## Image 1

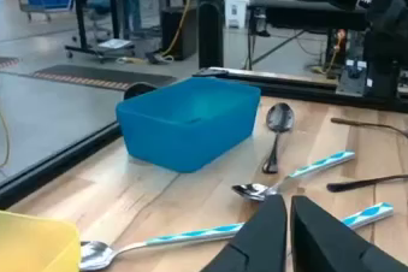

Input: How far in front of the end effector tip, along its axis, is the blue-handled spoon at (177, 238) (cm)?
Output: 19.9 cm
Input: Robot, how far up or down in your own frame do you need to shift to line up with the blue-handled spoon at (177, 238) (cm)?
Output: down 14.3 cm
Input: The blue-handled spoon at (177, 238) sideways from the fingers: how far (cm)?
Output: left 7.7 cm
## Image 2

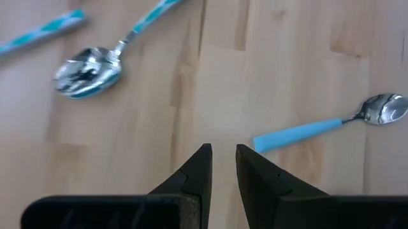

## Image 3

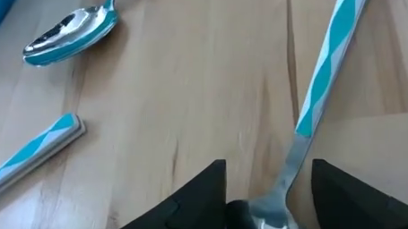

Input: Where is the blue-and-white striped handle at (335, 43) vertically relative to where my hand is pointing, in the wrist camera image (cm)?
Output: up 4.5 cm
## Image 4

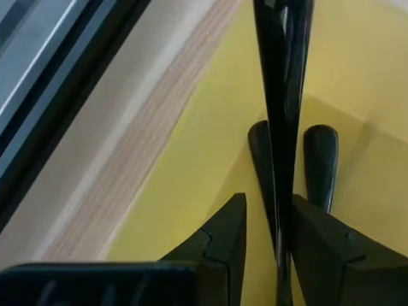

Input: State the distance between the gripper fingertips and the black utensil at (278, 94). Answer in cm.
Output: 4.6 cm
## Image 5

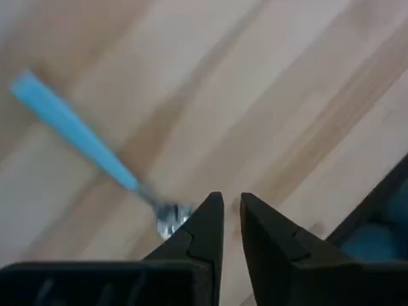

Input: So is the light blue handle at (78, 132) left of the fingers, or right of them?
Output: left
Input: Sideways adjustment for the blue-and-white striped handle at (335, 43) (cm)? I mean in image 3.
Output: right 2.7 cm
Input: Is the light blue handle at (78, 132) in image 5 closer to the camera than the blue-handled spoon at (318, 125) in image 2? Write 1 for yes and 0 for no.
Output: 1
